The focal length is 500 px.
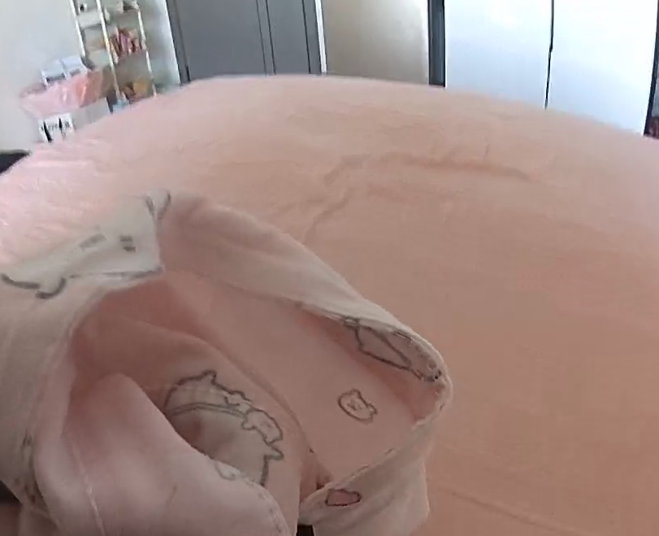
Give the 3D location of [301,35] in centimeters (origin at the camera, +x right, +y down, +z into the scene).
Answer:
(-11.1, -127.5, 254.0)

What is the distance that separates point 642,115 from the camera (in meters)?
1.609

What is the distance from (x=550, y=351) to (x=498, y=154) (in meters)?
0.446

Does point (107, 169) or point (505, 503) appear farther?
point (107, 169)

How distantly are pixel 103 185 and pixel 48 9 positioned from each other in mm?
2082

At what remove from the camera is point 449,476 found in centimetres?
25.9

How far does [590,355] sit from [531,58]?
1.728m

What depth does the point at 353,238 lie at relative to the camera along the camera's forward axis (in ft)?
1.611

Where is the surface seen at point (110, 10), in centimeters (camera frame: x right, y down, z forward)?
(-105.8, -145.9, 228.4)

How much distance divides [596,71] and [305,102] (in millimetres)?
1280

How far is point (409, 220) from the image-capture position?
0.527m

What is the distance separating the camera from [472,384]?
1.056 feet

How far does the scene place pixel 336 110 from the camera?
94.1 centimetres

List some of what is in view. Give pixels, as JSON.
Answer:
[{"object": "pink garment", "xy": [188, 429]}]

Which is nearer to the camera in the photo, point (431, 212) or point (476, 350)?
point (476, 350)

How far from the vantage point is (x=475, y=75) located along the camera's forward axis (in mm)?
1855

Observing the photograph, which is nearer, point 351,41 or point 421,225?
point 421,225

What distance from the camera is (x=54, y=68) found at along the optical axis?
2105 millimetres
